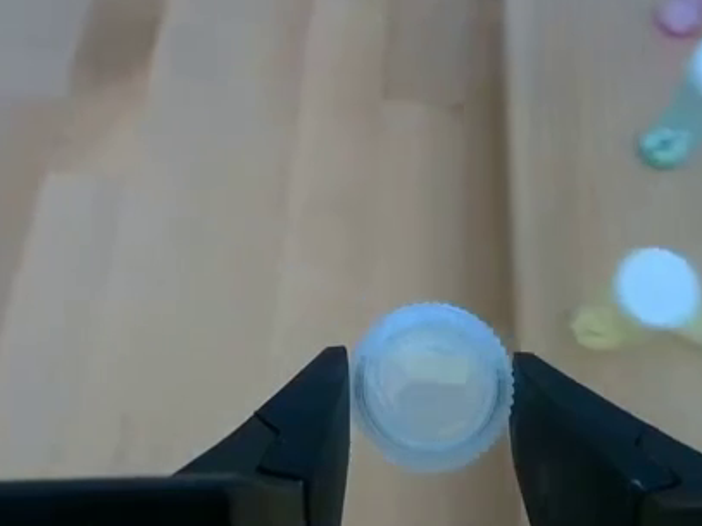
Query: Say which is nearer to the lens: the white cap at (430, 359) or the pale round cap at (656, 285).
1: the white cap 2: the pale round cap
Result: 1
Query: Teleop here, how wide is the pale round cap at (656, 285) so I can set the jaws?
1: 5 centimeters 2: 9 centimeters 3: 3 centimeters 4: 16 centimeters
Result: 3
